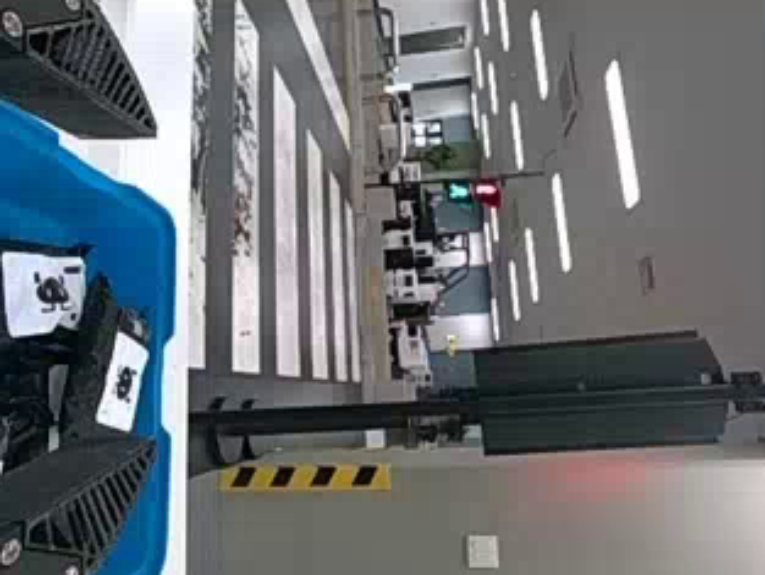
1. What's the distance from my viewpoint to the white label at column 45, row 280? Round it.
About 37 centimeters.
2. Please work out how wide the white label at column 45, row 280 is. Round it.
About 5 centimeters.
